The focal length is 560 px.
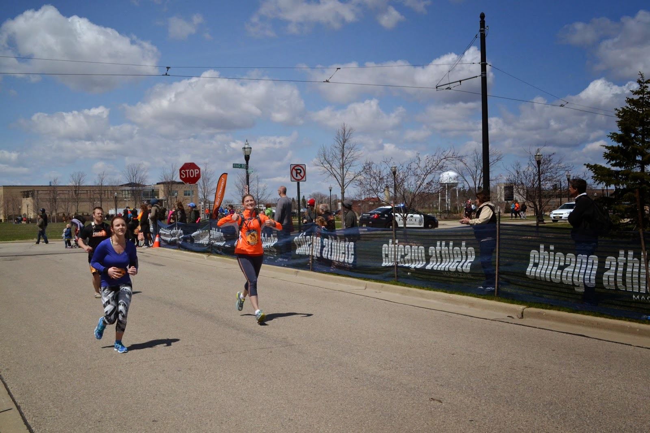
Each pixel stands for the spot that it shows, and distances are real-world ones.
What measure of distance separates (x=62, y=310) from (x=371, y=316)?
5362 millimetres

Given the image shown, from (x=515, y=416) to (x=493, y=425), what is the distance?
0.31 m

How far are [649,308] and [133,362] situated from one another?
270 inches

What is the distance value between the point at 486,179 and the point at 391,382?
1063 cm

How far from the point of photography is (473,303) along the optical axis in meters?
9.67

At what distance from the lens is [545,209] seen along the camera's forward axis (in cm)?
6669

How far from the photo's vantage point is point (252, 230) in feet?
28.5

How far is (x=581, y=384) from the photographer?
546cm

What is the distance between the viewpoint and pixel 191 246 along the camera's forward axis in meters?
22.0

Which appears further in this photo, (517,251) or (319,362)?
(517,251)

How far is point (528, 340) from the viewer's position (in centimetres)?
725

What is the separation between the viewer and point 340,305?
1007 centimetres

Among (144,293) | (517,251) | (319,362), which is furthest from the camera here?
(144,293)

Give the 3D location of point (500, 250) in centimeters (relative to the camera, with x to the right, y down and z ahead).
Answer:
(309, 60, 987)

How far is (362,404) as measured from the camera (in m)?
4.85

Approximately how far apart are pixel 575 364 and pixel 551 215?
131ft

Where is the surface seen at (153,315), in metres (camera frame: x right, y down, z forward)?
(-2.82, 1.62, 9.22)

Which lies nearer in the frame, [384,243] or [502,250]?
[502,250]

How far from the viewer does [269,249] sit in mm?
16812

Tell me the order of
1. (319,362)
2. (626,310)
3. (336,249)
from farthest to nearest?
1. (336,249)
2. (626,310)
3. (319,362)

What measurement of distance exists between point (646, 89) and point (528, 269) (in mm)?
16530

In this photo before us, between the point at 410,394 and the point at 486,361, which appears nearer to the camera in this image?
the point at 410,394

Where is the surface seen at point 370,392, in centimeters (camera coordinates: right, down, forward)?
(42, 162, 518)
